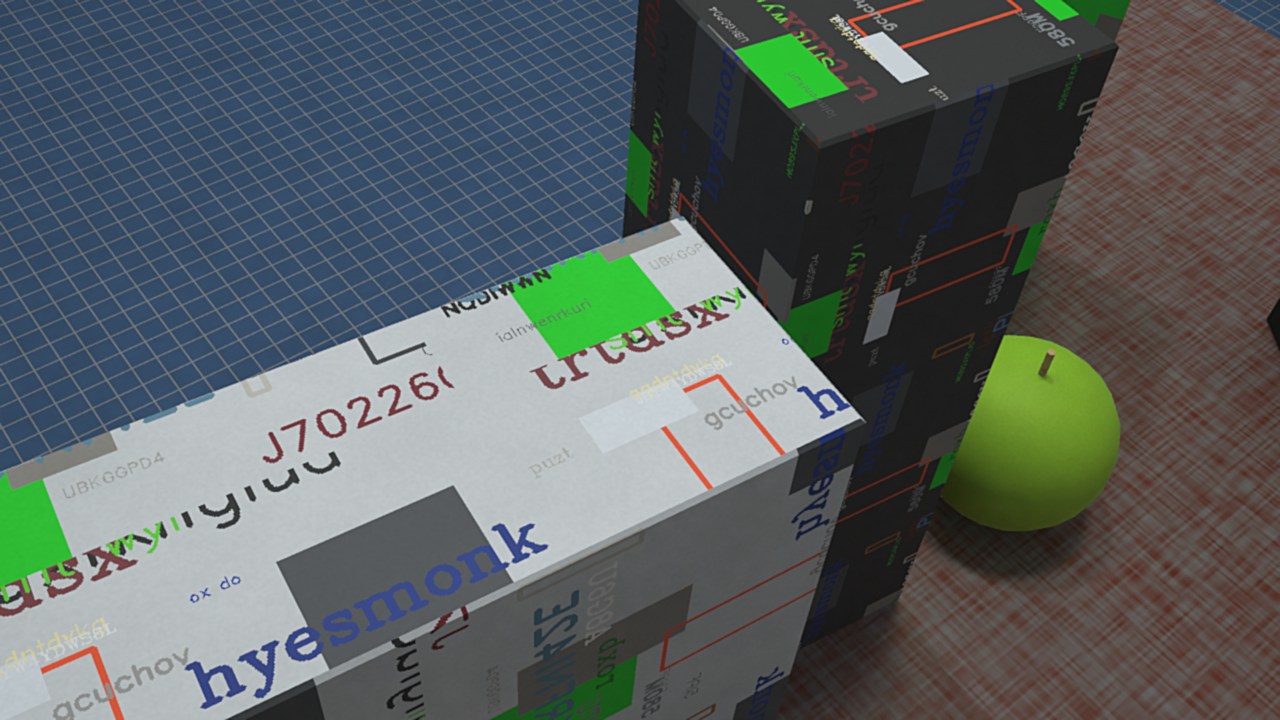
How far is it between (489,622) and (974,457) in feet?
0.839

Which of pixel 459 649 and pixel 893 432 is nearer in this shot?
pixel 459 649

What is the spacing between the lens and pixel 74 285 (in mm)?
1383

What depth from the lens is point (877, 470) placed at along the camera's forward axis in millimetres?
344

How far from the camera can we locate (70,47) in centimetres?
164.9

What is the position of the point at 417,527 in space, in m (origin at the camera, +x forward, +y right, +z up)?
(0.187, -0.032, -0.024)

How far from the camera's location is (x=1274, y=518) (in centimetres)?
45.3

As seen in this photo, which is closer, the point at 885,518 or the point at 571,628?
the point at 571,628

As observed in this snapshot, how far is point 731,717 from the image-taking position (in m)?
0.267

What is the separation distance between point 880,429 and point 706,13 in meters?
0.119

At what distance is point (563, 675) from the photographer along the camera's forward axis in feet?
0.689

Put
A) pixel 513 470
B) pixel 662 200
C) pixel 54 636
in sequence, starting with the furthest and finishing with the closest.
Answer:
pixel 662 200
pixel 513 470
pixel 54 636

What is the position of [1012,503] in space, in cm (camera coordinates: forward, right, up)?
(40.9, 11.6, -4.5)

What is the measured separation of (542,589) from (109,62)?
163.6 cm

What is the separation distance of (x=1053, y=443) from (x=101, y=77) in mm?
1494

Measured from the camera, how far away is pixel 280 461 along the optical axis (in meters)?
0.193

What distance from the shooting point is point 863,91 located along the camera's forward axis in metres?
0.246
